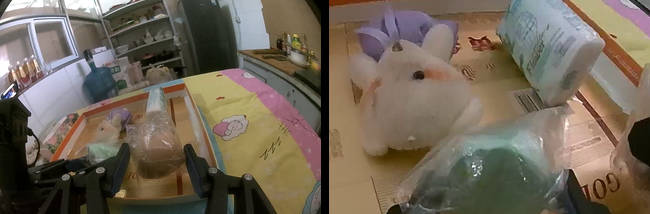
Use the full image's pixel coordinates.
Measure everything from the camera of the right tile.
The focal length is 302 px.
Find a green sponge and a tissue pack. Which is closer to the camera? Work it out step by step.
Green sponge: at (497, 183), depth ≈ 9.3 cm
Tissue pack: at (546, 41), depth ≈ 18.0 cm
Comparison: 9.3 < 18.0
Closer to the camera: green sponge
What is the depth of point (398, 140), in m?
0.129
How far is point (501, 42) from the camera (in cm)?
23.5
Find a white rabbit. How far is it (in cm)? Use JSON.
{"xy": [415, 100], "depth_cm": 12.7}
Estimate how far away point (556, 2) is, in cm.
18.8
